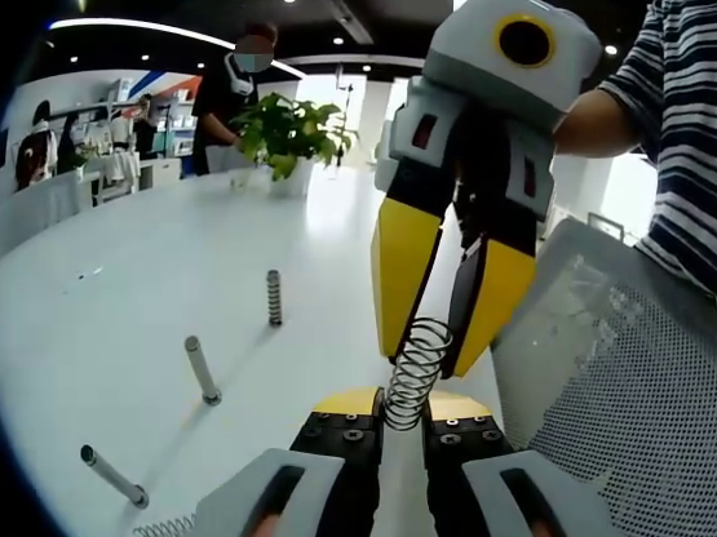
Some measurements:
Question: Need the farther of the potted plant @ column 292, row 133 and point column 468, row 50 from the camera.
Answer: the potted plant @ column 292, row 133

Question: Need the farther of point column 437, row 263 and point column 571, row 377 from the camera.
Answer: point column 437, row 263

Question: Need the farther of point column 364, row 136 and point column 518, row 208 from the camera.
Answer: point column 364, row 136

